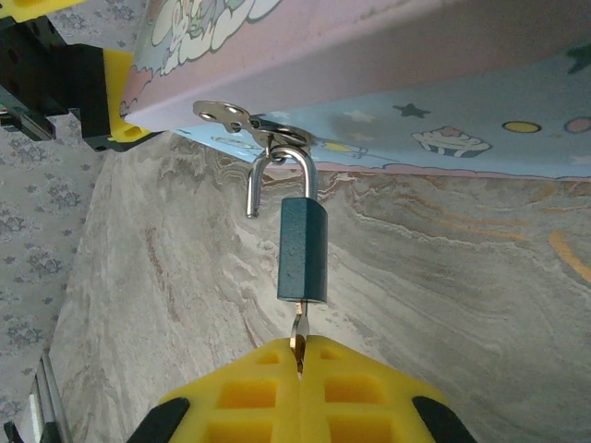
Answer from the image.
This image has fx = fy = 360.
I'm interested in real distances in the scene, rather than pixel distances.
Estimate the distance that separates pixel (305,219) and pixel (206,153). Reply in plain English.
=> The actual distance between pixel (305,219) and pixel (206,153) is close to 7.6 inches.
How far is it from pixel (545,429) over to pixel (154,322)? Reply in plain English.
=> The direct distance between pixel (545,429) and pixel (154,322) works out to 9.7 inches.
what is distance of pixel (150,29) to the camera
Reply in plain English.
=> Looking through the camera, pixel (150,29) is about 5.8 inches away.
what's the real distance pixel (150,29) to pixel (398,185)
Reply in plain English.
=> The actual distance between pixel (150,29) and pixel (398,185) is close to 4.7 inches.
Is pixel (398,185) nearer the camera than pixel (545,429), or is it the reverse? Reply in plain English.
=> Between pixel (398,185) and pixel (545,429), the one that comes first in depth is pixel (545,429).
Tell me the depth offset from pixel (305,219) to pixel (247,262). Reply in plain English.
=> Behind pixel (305,219), at a greater camera distance, sits pixel (247,262), by 4.0 inches.
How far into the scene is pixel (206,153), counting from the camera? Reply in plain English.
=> In camera coordinates, pixel (206,153) has a depth of 10.3 inches.
